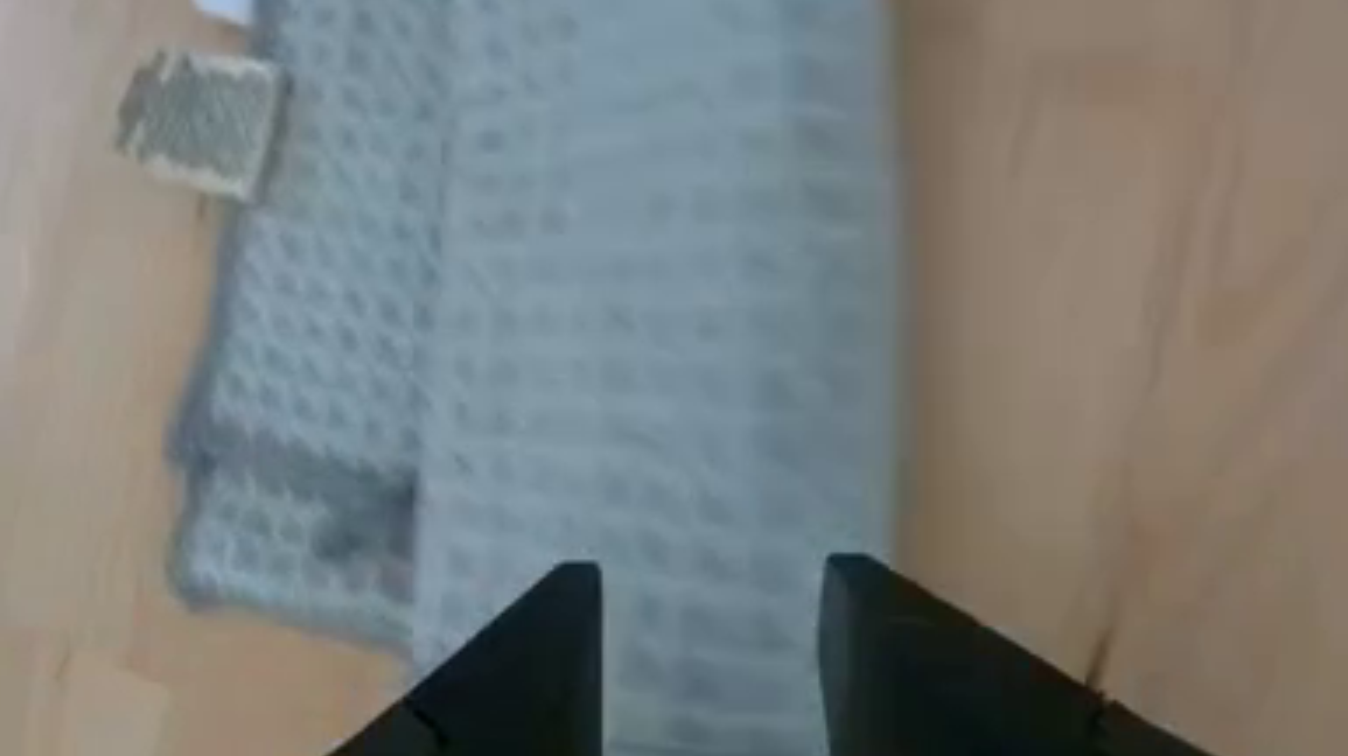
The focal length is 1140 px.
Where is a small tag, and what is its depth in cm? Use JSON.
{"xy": [194, 120], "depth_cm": 21.7}
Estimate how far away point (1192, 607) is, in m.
0.15
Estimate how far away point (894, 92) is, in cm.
16.9
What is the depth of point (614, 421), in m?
0.16
